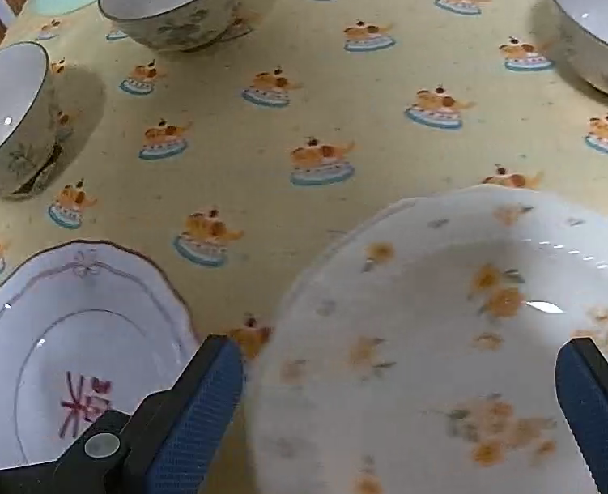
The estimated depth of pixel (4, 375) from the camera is 0.252 metres.
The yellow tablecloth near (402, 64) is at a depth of 0.318 metres.
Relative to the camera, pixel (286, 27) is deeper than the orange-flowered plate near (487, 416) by 0.156 metres.
